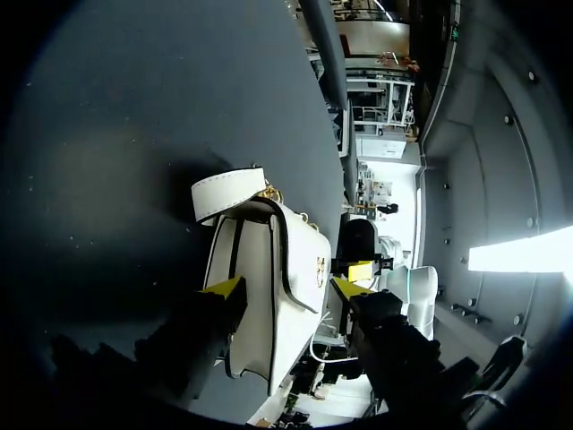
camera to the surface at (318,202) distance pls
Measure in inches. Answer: 16.4 in
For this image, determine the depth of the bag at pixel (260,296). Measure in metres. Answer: 0.107 m
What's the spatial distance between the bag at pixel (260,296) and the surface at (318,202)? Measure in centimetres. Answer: 33.0 cm
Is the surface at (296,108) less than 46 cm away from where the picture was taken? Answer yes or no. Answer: yes
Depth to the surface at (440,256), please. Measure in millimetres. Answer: 3897 mm
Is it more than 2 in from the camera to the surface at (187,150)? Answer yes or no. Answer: yes
